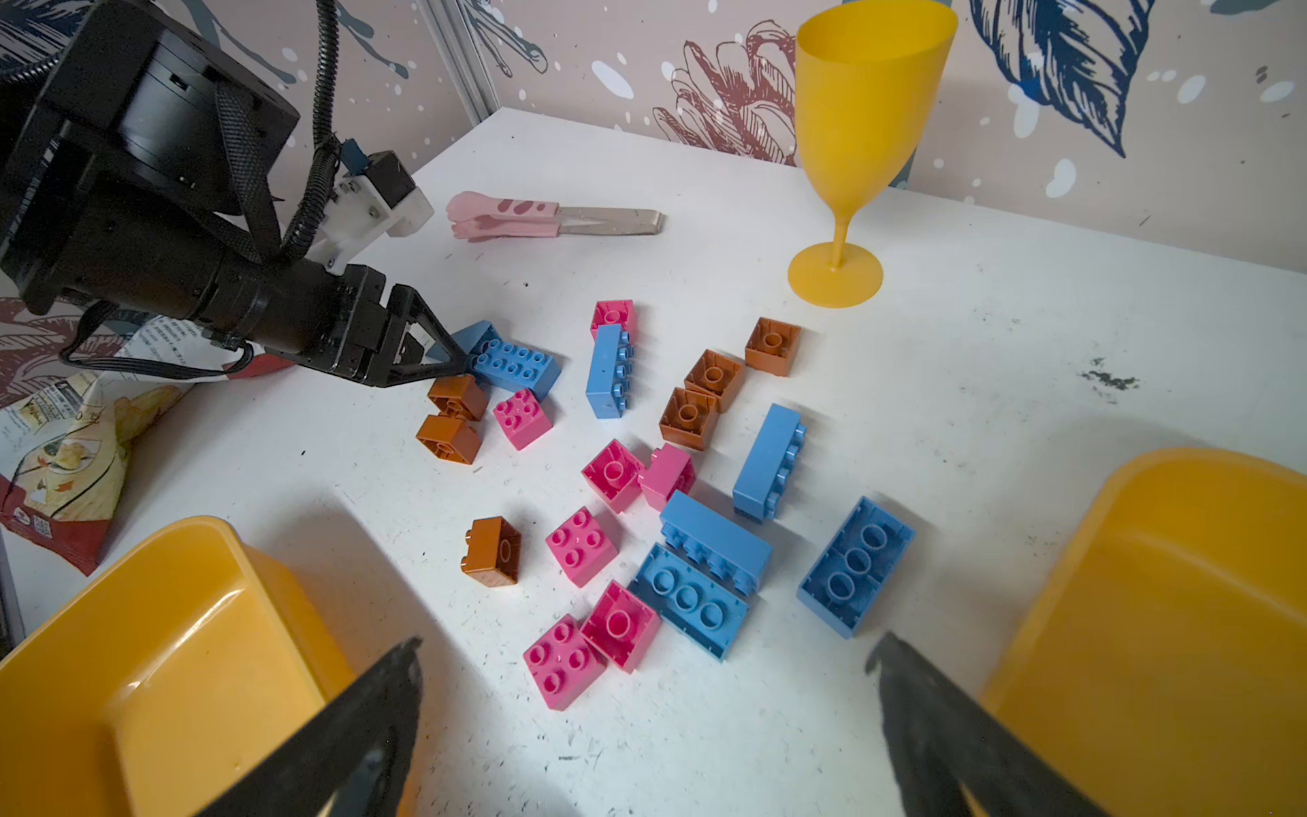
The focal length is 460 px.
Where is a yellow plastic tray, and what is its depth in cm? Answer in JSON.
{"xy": [1150, 679], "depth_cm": 21.0}
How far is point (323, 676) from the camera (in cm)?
23.2
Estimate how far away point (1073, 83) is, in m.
0.334
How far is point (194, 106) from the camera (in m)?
0.198
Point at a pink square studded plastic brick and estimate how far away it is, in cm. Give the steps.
Position in the image: (669, 474)
Endpoints: (642, 491), (690, 458)
Size in the image = √((690 − 642)² + (491 − 458)²) = 58 px
Real size ≈ 3.5 cm
Depth = focal length × real size / size in the image = 460 × 3.5 / 58 = 27.8 cm
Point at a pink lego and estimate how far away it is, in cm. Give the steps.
Position in the image: (565, 665)
Endpoints: (539, 640), (585, 688)
Size in the image = √((585 − 539)² + (688 − 640)²) = 66 px
Real size ≈ 3.4 cm
Depth = focal length × real size / size in the image = 460 × 3.4 / 66 = 23.7 cm
